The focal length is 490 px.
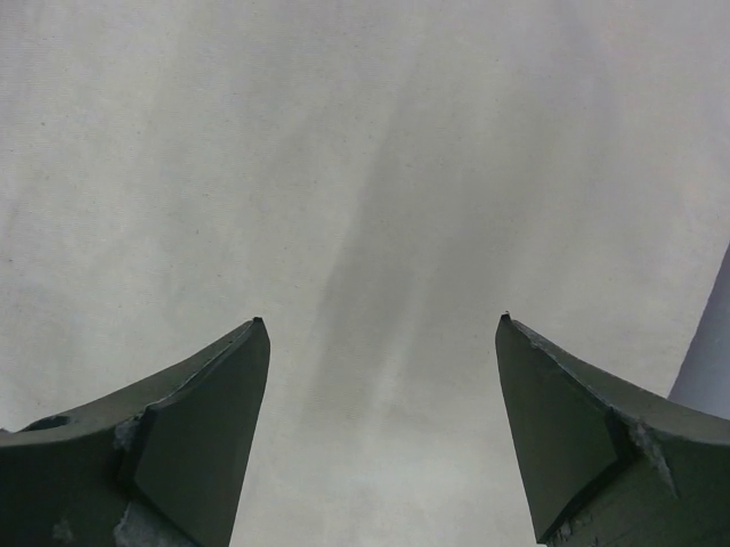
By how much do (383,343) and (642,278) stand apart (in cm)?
12.6

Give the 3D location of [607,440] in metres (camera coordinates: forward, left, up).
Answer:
(0.074, -0.037, -0.026)

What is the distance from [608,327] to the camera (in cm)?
22.6

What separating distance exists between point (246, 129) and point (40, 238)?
0.08 meters

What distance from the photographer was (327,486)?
216 mm

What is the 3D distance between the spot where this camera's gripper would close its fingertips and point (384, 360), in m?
0.07

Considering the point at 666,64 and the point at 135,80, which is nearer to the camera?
the point at 135,80

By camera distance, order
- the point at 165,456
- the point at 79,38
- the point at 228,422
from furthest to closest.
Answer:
the point at 79,38
the point at 228,422
the point at 165,456

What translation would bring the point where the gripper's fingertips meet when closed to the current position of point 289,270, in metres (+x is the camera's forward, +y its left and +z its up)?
(0.049, 0.035, 0.018)

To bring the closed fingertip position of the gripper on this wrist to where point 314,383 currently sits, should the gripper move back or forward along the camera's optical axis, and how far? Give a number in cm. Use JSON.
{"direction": "forward", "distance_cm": 5.8}

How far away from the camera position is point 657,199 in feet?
0.72

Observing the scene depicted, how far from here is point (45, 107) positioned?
175 mm

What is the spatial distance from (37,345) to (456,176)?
0.572 feet

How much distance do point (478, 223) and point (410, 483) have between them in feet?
0.40

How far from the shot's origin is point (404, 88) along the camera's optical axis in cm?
19.4

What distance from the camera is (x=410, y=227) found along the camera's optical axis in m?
0.20

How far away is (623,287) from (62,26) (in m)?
0.25

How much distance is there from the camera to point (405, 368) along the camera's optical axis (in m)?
0.21

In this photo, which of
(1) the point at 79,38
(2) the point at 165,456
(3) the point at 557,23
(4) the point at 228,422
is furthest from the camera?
(3) the point at 557,23

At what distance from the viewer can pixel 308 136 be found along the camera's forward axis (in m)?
0.19

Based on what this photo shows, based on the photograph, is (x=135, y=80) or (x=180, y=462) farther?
(x=135, y=80)

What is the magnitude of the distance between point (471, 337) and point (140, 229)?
5.54 inches

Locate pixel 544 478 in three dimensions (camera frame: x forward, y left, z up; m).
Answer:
(0.104, -0.039, -0.044)

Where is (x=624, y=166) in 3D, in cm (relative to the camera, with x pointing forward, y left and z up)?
(21.4, -11.6, 4.8)

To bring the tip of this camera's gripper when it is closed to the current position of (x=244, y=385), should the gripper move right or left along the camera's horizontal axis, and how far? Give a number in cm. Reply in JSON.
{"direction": "left", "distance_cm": 3.5}

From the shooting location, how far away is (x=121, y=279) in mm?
189

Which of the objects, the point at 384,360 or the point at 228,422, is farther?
the point at 384,360
